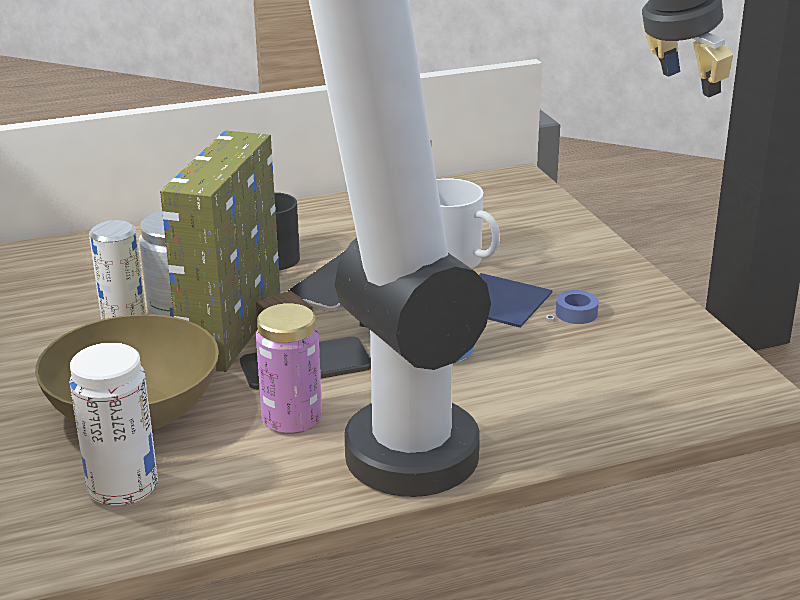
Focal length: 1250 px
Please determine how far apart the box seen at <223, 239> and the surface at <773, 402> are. 0.6 m
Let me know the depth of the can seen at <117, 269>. 1.4 m
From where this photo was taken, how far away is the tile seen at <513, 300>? 1.6 m
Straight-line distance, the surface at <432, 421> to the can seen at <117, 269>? 0.4 m
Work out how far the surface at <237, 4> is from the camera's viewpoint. 4.0 m
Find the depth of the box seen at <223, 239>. 1.4 m
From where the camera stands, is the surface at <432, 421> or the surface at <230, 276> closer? the surface at <432, 421>
